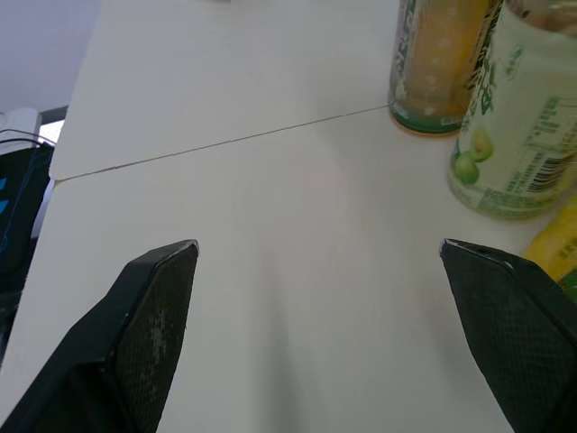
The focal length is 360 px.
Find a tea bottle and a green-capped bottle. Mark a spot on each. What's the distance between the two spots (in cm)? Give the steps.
Tea bottle: pixel (432, 63), depth ≈ 20.7 cm
Green-capped bottle: pixel (513, 118), depth ≈ 15.7 cm
Offset in the image plane ≈ 4.9 cm
Depth offset = 20.7 − 15.7 = 5.0 cm
Distance = √(offset in the image plane² + depth offset²) = √(4.9² + 5.0²) = 7.0 cm
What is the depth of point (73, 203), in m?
0.26
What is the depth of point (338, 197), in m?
0.23
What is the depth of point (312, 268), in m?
0.20
